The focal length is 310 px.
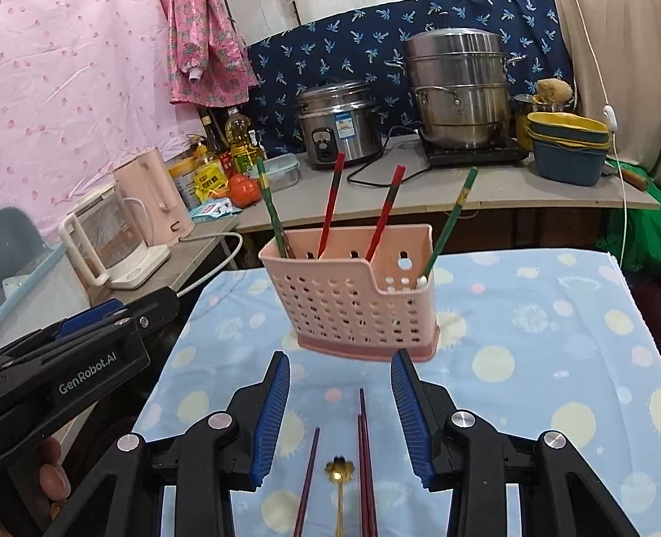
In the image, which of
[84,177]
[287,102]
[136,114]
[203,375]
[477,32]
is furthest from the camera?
[287,102]

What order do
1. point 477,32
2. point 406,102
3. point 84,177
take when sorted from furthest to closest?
point 406,102 > point 84,177 > point 477,32

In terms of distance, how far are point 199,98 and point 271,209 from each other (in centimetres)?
93.5

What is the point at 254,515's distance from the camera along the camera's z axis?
0.776 feet

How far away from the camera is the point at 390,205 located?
0.320 metres

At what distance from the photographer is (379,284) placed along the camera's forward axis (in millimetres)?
367

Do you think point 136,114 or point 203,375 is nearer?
point 203,375

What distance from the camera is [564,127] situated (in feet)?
1.611

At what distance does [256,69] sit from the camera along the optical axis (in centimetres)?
105.2

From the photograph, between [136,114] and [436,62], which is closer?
[436,62]

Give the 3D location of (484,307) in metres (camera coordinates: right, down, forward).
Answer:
(0.207, 0.051, 0.389)

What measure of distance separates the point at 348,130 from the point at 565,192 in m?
0.611

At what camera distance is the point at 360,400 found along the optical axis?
331 millimetres

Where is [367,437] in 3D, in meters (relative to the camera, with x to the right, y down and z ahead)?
(0.037, 0.172, 0.287)

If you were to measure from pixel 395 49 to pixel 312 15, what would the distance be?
0.385 meters

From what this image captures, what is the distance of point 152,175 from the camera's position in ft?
2.022

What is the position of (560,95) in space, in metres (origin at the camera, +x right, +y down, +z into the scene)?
(0.646, -0.505, 0.621)

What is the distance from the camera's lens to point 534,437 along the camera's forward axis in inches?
8.90

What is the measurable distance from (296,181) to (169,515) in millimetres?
877

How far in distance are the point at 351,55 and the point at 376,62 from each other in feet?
0.304

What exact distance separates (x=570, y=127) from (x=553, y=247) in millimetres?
347

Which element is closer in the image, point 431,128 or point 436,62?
point 436,62

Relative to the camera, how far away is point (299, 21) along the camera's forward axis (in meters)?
0.984
